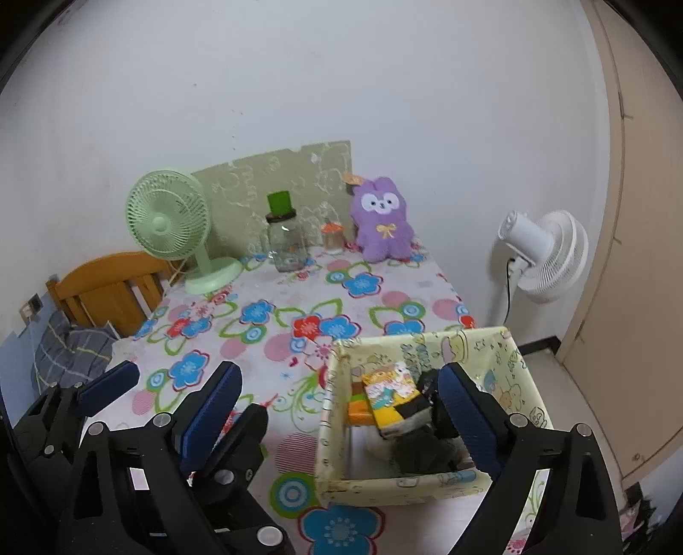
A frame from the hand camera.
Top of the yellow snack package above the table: 0.084 metres
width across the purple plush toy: 0.121 metres
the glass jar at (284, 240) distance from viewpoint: 0.584 metres
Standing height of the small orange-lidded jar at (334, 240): 0.080 metres
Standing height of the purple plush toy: 0.152 metres
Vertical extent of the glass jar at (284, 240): 0.133 metres
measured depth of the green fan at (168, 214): 0.438 metres
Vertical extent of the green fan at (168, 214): 0.300 metres
